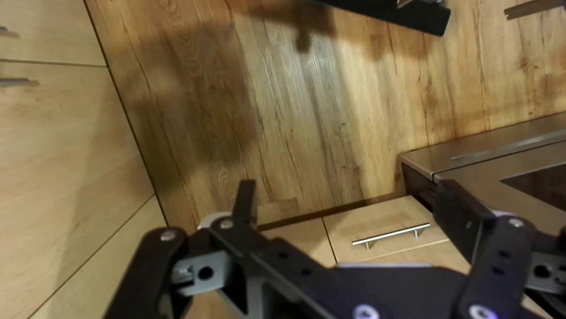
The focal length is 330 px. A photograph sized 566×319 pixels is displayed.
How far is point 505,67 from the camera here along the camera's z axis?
3.517 ft

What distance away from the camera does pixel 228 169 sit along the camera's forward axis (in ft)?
3.70

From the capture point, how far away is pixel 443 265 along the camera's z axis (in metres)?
0.72

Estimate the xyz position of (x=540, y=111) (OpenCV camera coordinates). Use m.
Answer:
(0.867, -0.161, 1.107)

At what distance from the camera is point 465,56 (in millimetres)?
1062

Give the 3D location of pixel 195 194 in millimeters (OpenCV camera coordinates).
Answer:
(-303, 122, 1145)

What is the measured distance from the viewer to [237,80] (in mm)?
1063

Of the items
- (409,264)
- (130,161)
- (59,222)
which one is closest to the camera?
(59,222)

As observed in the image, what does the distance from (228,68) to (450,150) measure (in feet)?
2.44

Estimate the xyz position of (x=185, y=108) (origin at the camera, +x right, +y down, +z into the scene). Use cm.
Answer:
(-31.6, -16.6, 107.9)

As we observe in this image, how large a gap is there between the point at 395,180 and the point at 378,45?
45.5cm

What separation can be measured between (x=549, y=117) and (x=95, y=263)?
1393mm

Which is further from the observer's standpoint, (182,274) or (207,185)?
(207,185)

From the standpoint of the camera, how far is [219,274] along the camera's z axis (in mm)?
115

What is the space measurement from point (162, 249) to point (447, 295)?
0.266 ft

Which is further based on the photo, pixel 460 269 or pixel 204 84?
pixel 204 84

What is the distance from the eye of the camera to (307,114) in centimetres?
109.2

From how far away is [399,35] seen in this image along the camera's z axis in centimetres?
104.2

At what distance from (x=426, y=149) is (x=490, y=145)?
0.19 metres

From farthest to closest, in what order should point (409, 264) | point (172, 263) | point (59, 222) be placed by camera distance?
point (409, 264) > point (59, 222) > point (172, 263)

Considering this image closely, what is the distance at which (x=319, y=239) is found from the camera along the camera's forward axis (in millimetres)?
964

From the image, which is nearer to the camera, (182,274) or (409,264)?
(182,274)

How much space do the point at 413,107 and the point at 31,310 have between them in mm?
1091
